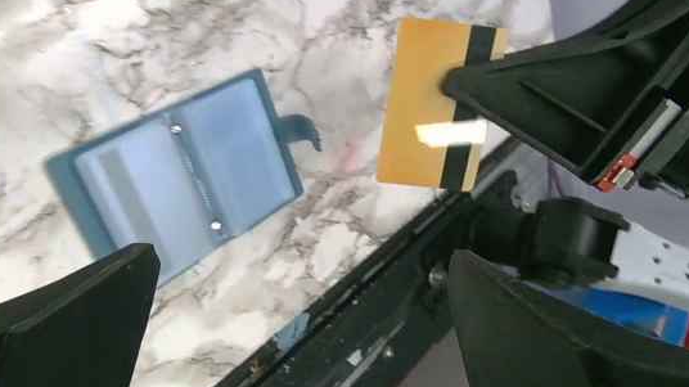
Prompt: Left of the end effector or right of it, where's the card holder seen at (179,180)?
[A] left [B] right
Response: A

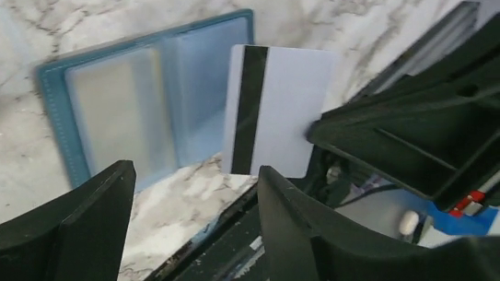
Prompt: Left of the end effector or right of it, where's the striped credit card?
[A] left [B] right
Response: B

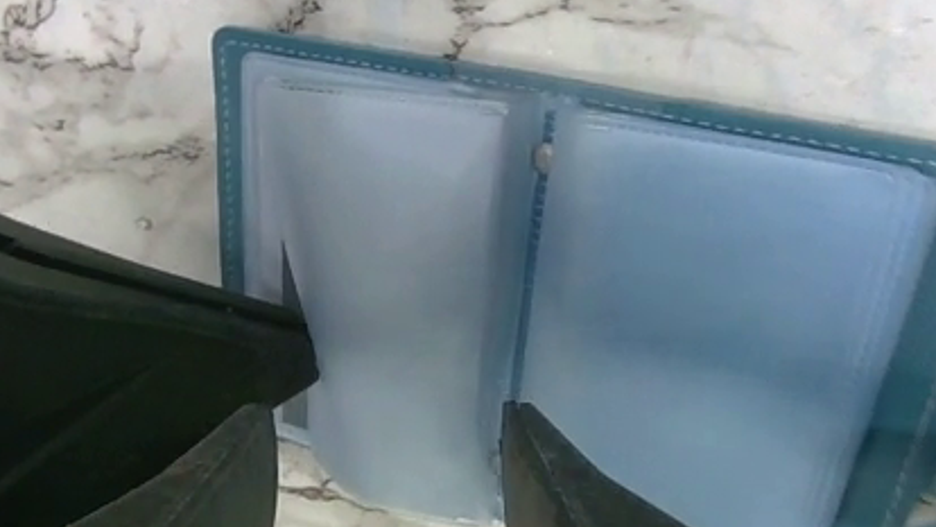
Prompt: Left of the end effector or right of it, where's the card holder seen at (735,297)?
[A] right [B] left
Response: A

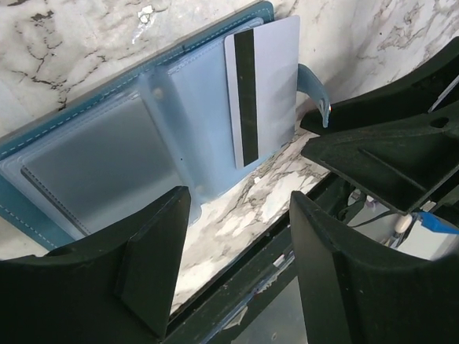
Prompt: Left of the end effector or right of it, where's the grey credit card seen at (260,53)?
[A] left [B] right
Response: B

